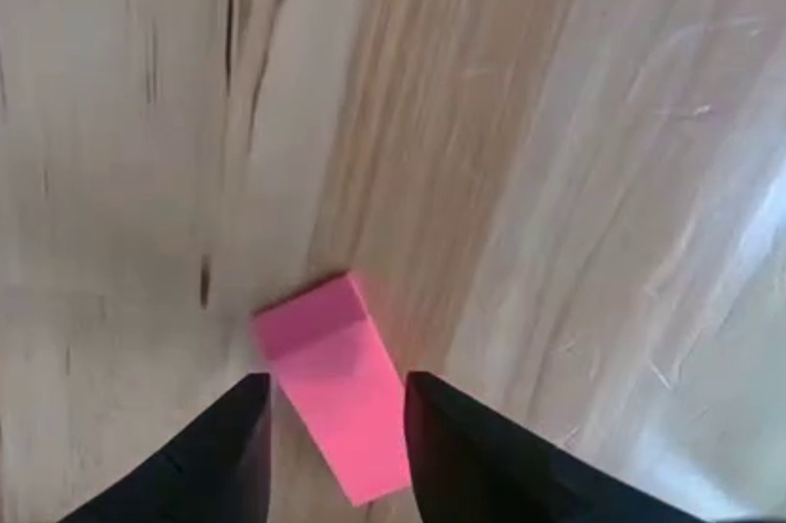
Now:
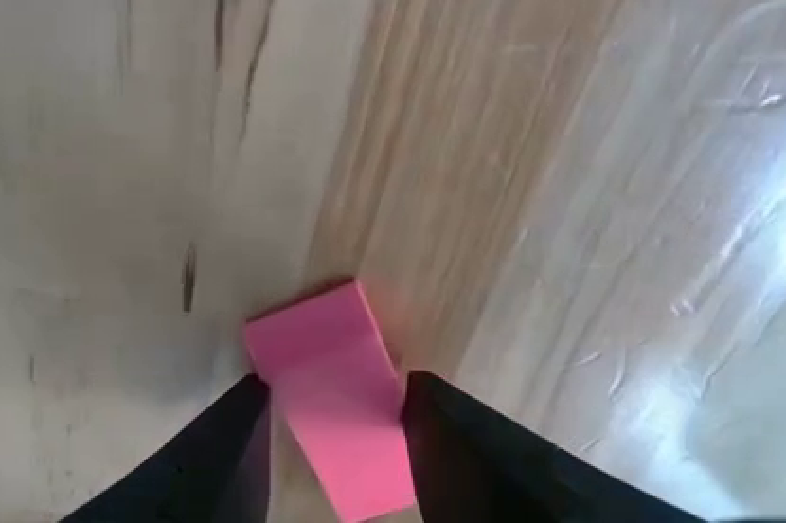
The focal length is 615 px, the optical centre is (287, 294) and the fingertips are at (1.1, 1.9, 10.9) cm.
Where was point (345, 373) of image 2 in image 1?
[344, 359]
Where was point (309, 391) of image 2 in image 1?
[312, 376]
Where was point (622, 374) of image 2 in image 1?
[598, 362]
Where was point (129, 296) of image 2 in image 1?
[154, 293]
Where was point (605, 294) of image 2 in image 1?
[574, 285]
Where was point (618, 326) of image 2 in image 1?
[590, 315]
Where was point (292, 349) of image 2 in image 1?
[296, 339]
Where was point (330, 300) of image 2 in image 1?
[327, 293]
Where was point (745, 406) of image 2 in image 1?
[716, 395]
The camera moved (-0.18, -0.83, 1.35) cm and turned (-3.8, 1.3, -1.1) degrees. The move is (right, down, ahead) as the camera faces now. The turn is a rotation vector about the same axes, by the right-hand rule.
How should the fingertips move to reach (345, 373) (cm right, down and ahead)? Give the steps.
Same point in image 1: (344, 359)
Lens distortion: small
With the camera's turn undone = (344, 359) rotated by (3.8, -1.3, 1.1) degrees = (329, 319)
Shift in y = 319 − 373 = -54 px
Pixels from centre = 319 − 294 = 25 px
Depth = (focal length × move down − pixels from centre × move ahead) ÷ shift = (615 × (-0.83) − 25 × 1.35) ÷ (-54) = (-510.45 − 33.75) ÷ (-54) = -544.2 ÷ (-54) = 10.1 cm
Right of the camera = (x − centre x) × depth ÷ focal length = (345 − 287) × 10.1 ÷ 615 = 1.0 cm
Down from the camera = (y − centre y) × depth ÷ focal length = (373 − 294) × 10.1 ÷ 615 = 1.3 cm
From the fingertips = (right, down, depth) − fingertips = (1.0, 1.3, 10.1) − (1.1, 1.9, 10.9) = (-0.1, -0.6, -0.8) cm
If I closed now, would that point be between the fingertips? yes
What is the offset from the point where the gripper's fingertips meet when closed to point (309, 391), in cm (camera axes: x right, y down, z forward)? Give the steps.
Same point in image 1: (312, 376)
Lens distortion: small
With the camera's turn undone = (312, 376) rotated by (3.8, -1.3, 1.1) degrees = (297, 335)
Shift in y = 335 − 391 = -56 px
Pixels from centre = 335 − 294 = 41 px
Depth = (focal length × move down − pixels from centre × move ahead) ÷ shift = (615 × (-0.83) − 41 × 1.35) ÷ (-56) = (-510.45 − 55.35) ÷ (-56) = -565.8 ÷ (-56) = 10.1 cm
Right of the camera = (x − centre x) × depth ÷ focal length = (309 − 287) × 10.1 ÷ 615 = 0.4 cm
Down from the camera = (y − centre y) × depth ÷ focal length = (391 − 294) × 10.1 ÷ 615 = 1.6 cm
From the fingertips = (right, down, depth) − fingertips = (0.4, 1.6, 10.1) − (1.1, 1.9, 10.9) = (-0.7, -0.3, -0.8) cm
If I closed now, would that point be between the fingertips? yes
